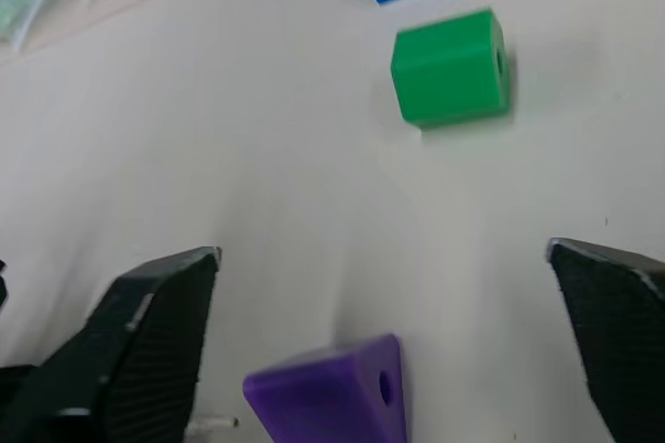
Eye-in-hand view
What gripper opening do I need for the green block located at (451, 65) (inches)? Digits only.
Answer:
1.5
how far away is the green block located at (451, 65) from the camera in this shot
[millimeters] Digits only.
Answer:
148
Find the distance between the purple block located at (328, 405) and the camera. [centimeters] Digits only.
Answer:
11.2
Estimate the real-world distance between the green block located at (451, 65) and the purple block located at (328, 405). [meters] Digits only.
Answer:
0.101
